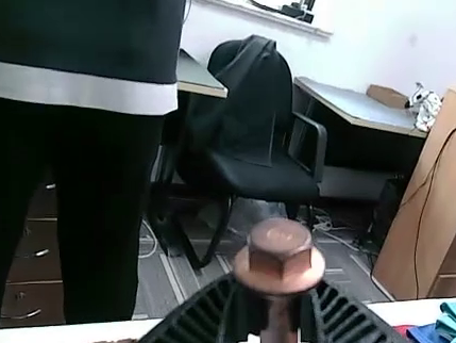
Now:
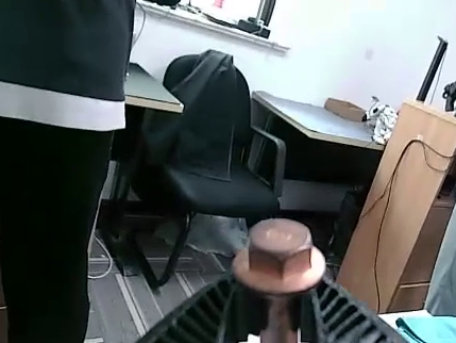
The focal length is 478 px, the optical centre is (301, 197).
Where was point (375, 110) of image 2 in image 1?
[419, 96]
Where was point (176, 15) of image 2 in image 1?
[221, 0]
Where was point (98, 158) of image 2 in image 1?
[149, 142]
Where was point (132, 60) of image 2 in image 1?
[180, 46]
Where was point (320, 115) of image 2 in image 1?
[362, 101]
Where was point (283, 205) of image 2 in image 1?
[322, 191]
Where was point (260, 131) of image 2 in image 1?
[302, 117]
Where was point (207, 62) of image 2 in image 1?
[251, 47]
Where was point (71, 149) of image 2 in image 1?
[125, 131]
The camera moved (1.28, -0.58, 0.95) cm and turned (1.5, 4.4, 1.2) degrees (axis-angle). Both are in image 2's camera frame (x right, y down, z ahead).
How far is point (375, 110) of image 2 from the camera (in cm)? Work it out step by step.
Same point in image 1: (419, 96)
Lens distortion: small
Without the rotation = (419, 96) rotated by (-1.5, -4.4, -1.2) degrees = (378, 108)
Disparity in x = 378 - 375 = 3 px, too small to triangulate
Estimated depth ~ 271.9 cm
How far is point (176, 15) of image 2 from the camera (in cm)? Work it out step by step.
Same point in image 1: (221, 0)
Lens distortion: small
Without the rotation = (221, 0) rotated by (-1.5, -4.4, -1.2) degrees = (180, 14)
Disparity in x = 180 - 176 = 4 px, too small to triangulate
Estimated depth ~ 216.1 cm
